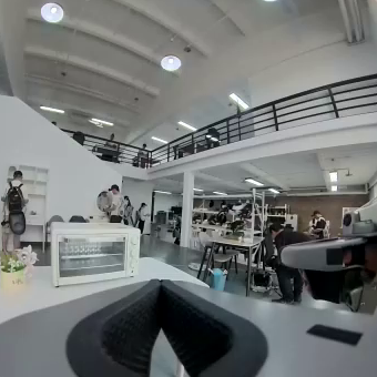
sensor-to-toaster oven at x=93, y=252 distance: 2.1 feet.
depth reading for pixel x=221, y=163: 13.8 feet.
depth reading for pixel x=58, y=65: 12.5 feet.
